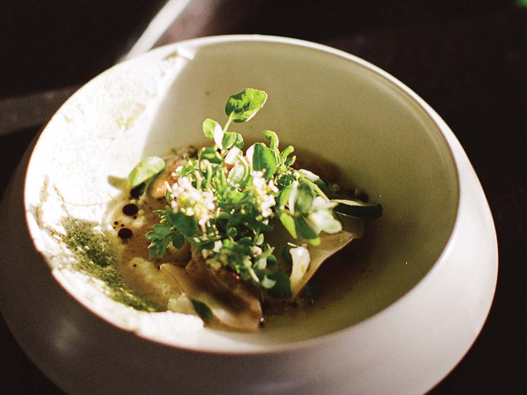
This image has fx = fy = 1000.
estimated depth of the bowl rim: 37.0 cm
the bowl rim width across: 17.1 cm
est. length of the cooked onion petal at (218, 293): 4.7 cm
